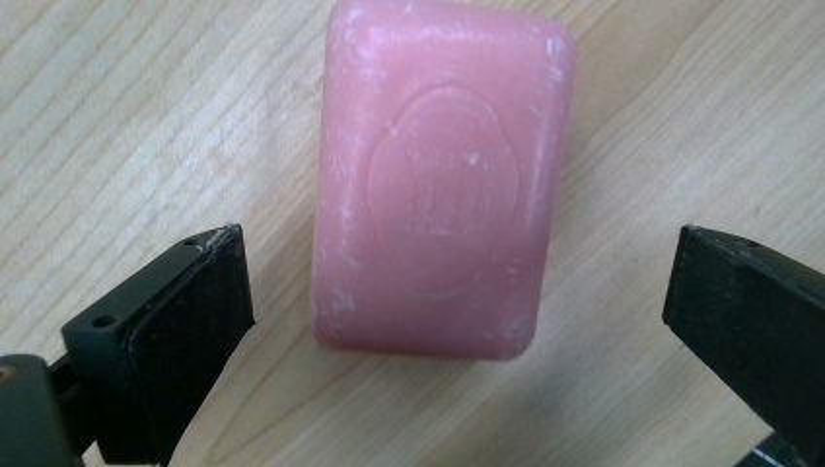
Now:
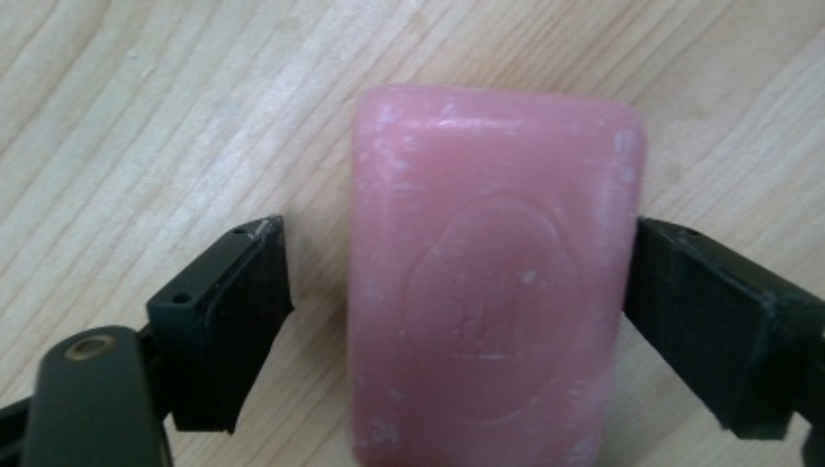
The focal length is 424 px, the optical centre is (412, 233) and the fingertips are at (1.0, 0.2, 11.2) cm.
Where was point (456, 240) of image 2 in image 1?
[411, 121]
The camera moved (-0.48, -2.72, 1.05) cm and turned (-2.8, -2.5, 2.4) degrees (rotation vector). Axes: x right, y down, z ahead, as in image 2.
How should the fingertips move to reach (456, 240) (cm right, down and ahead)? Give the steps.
Same point in image 1: (411, 121)
Lens distortion: small
Corrected for the turn = (411, 121) rotated by (2.8, 2.5, -2.4) degrees = (424, 98)
Disparity in y = 98 − 240 = -142 px
Pixels from centre = 98 − 233 = -135 px
Depth = (focal length × move down − pixels from centre × move ahead) ÷ disparity = (424 × (-2.72) − (-135) × 1.05) ÷ (-142) = (-1153.28 − (-141.75)) ÷ (-142) = -1011.53 ÷ (-142) = 7.1 cm
Right of the camera = (x − centre x) × depth ÷ focal length = (456 − 412) × 7.1 ÷ 424 = 0.7 cm
Down from the camera = (y − centre y) × depth ÷ focal length = (240 − 233) × 7.1 ÷ 424 = 0.1 cm
From the fingertips = (right, down, depth) − fingertips = (0.7, 0.1, 7.1) − (1.0, 0.2, 11.2) = (-0.3, -0.1, -4.1) cm
Between the fingers? maybe
